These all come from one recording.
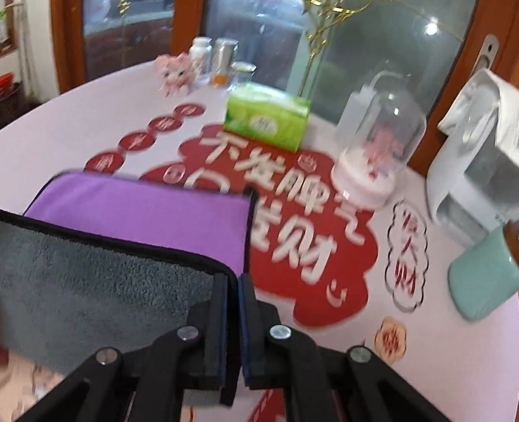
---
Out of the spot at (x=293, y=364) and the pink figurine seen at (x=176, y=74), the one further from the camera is the pink figurine seen at (x=176, y=74).
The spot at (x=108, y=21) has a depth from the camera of 78 cm.
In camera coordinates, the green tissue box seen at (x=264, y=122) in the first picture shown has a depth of 40 cm.
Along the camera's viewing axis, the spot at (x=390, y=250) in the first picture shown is 34 cm out.
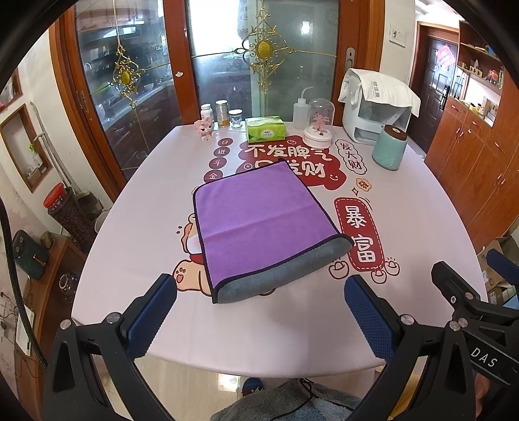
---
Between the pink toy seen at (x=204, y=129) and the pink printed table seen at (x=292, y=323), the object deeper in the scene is the pink toy.
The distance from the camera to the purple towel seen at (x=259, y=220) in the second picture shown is 44 cm.
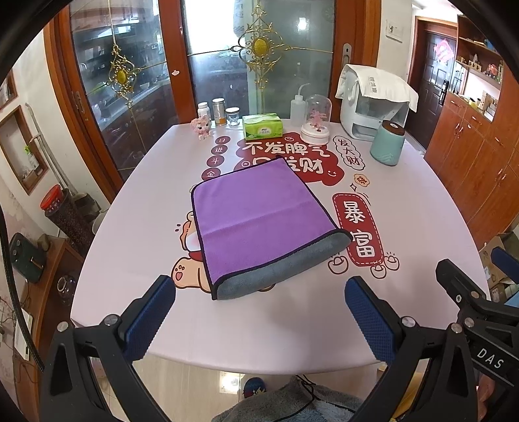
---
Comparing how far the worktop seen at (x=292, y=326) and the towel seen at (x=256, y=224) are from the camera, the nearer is the worktop.
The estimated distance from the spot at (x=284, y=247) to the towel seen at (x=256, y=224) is 8 cm.
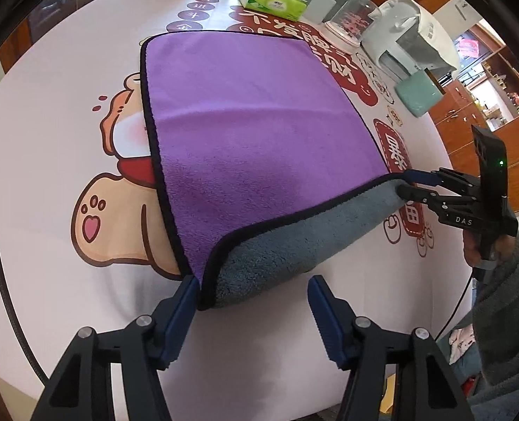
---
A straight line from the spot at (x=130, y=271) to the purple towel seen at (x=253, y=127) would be 16 cm long.
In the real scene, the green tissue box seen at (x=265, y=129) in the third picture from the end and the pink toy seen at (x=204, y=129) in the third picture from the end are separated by 23 cm, point to point.
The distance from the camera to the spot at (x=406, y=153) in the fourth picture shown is 33 cm.
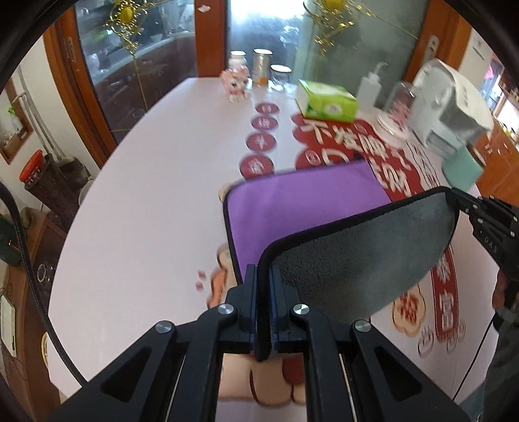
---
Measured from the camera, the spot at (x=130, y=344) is 17 cm away.
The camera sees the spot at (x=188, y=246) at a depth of 24 cm.
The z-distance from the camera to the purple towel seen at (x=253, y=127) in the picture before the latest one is 19 cm.
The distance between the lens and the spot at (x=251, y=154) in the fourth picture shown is 18 cm.
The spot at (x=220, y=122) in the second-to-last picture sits 18 cm from the camera.
